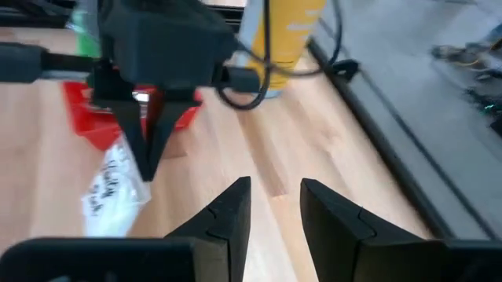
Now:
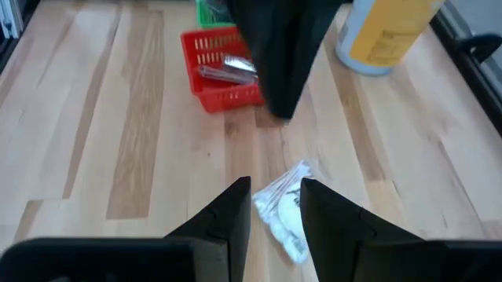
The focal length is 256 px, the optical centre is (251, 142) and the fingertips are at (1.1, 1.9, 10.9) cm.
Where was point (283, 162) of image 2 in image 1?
[189, 190]
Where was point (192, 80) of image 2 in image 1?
[73, 119]
